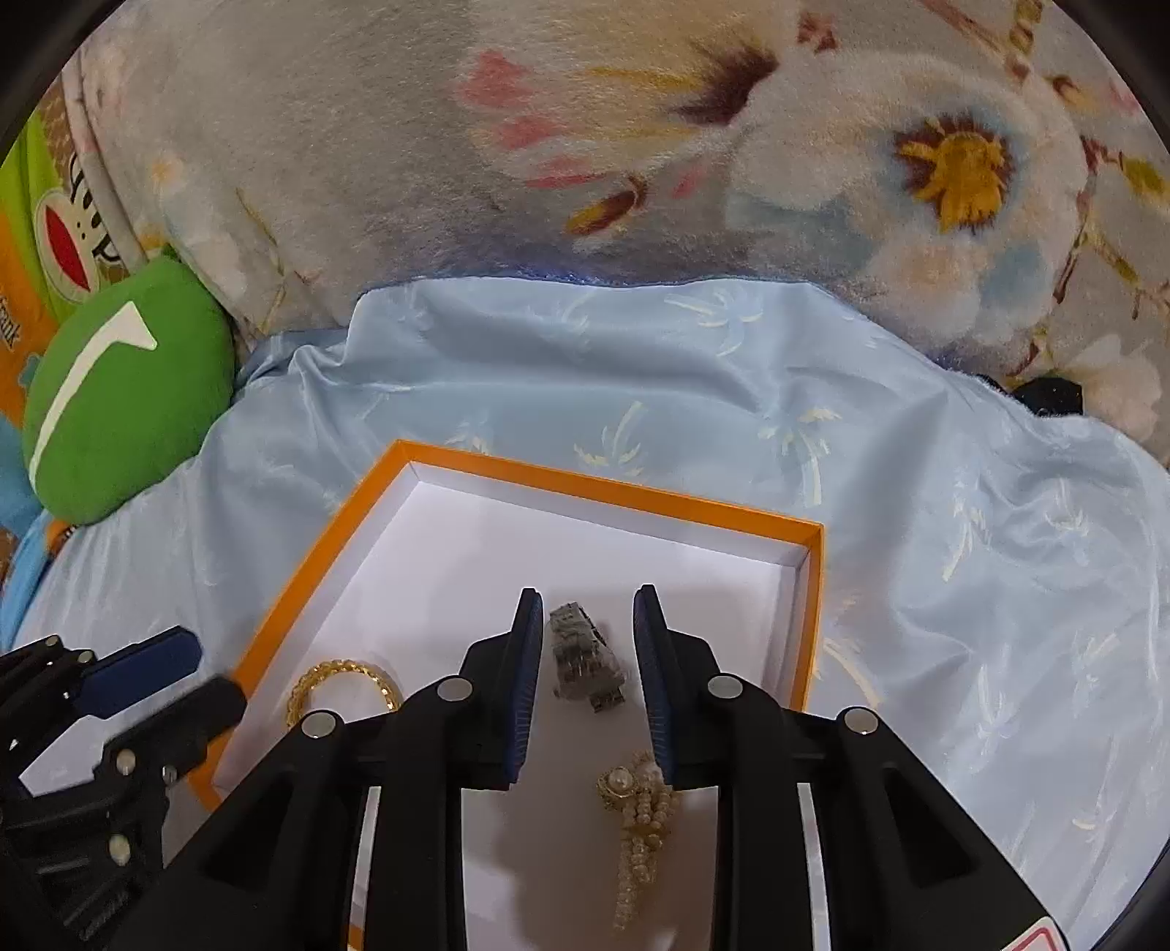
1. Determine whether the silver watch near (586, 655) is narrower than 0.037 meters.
Yes.
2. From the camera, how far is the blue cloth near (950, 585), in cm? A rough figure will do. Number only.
14
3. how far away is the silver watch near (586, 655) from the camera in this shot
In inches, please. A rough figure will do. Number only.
6
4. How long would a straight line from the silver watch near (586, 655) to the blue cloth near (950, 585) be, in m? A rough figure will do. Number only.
0.15
